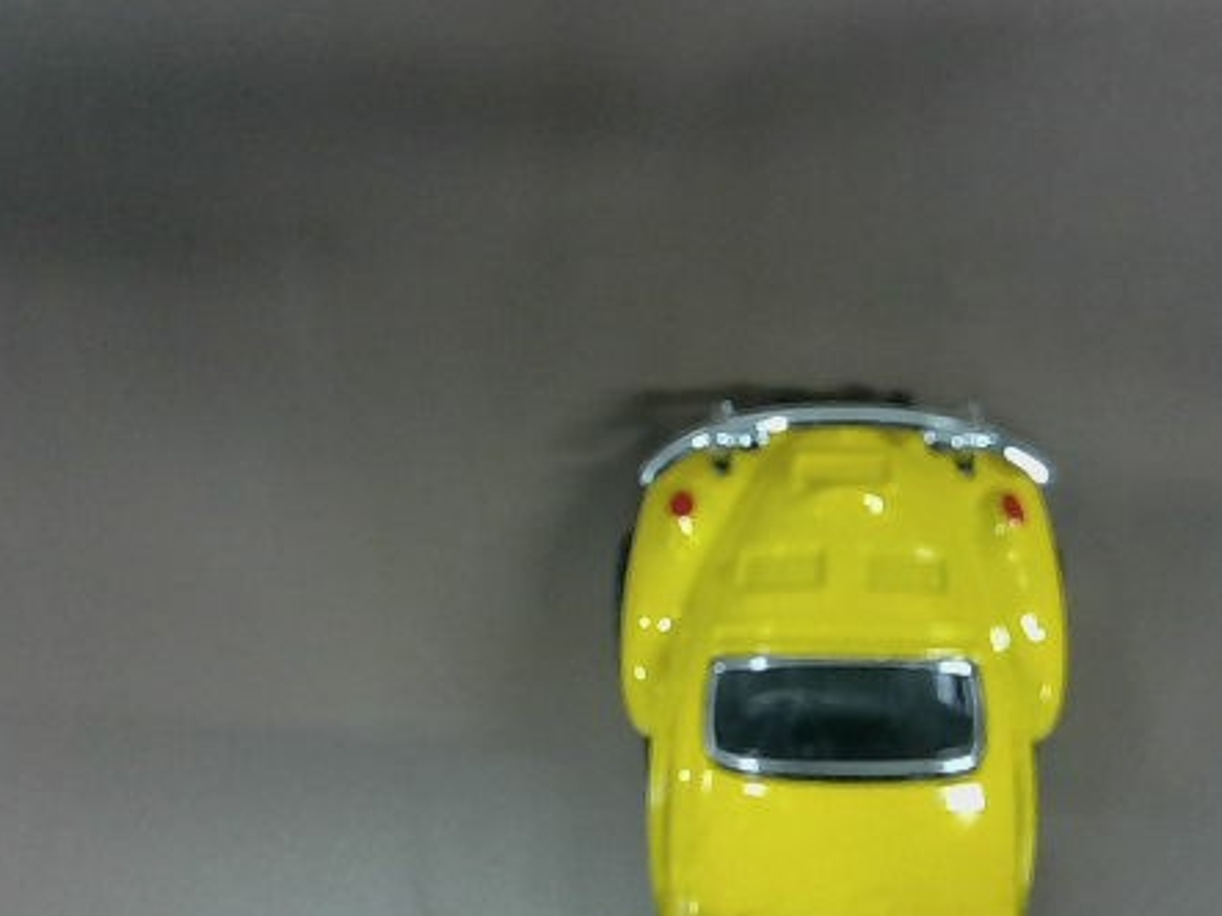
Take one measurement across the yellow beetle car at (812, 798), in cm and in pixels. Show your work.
Physical size ≈ 4.0 cm
Edges: (646, 798), (1038, 798)
Apparent size = 1038 − 646 = 392 px
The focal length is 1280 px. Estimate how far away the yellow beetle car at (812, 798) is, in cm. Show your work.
Distance = focal length × physical size ÷ apparent size = 1280 × 4.0 ÷ 392 = 13.1 cm
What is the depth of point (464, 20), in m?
0.12
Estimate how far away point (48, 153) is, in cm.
13.2
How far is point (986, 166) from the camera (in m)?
0.12
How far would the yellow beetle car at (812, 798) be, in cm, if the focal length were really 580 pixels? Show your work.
Distance = focal length × physical size ÷ apparent size = 580 × 4.0 ÷ 392 = 5.9 cm
